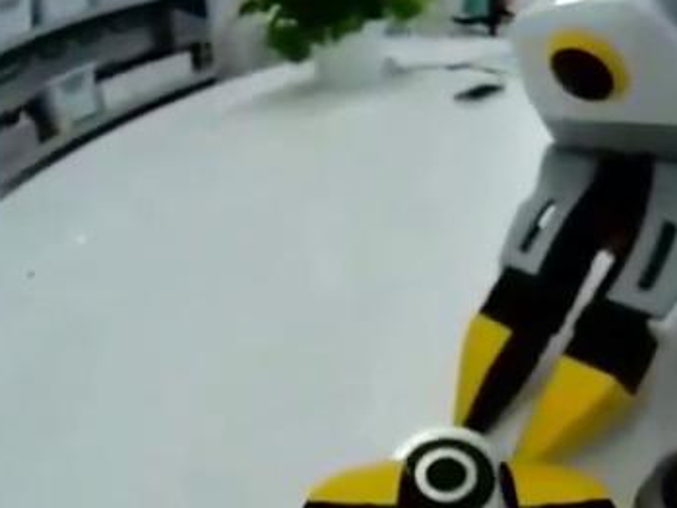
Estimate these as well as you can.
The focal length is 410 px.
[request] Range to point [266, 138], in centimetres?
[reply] 52.5 centimetres
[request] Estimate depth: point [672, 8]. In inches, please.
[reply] 3.1 inches
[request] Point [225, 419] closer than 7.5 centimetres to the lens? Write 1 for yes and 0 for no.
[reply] 0
